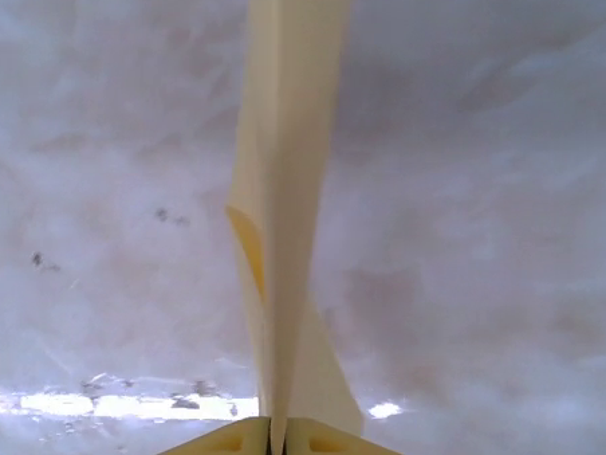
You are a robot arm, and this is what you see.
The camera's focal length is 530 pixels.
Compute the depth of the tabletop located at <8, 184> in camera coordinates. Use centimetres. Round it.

It's roughly 20 centimetres from the lens.

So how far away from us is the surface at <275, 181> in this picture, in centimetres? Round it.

Estimated at 21 centimetres.

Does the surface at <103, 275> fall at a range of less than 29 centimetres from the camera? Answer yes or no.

Yes.

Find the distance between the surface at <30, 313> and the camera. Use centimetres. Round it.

Roughly 20 centimetres from the viewpoint.

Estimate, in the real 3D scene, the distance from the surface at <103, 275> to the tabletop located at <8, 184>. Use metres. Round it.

~0.05 metres

